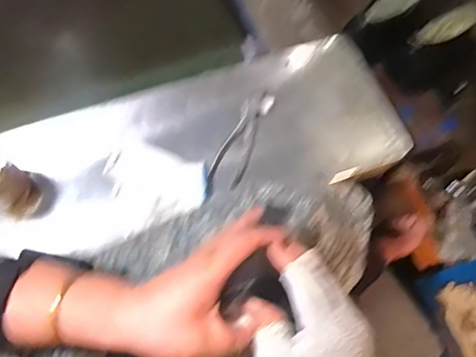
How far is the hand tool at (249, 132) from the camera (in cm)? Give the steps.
Opposite edges: (273, 96), (205, 200)
True size across the view ≈ 18.3 cm
Size in pixels = √((273 - 205)² + (200 - 96)²) = 124 px
Focal length ≈ 440 px
Distance from the camera = focal length · true size / size in pixels = 440 · 18.3 / 124 = 64.9 cm
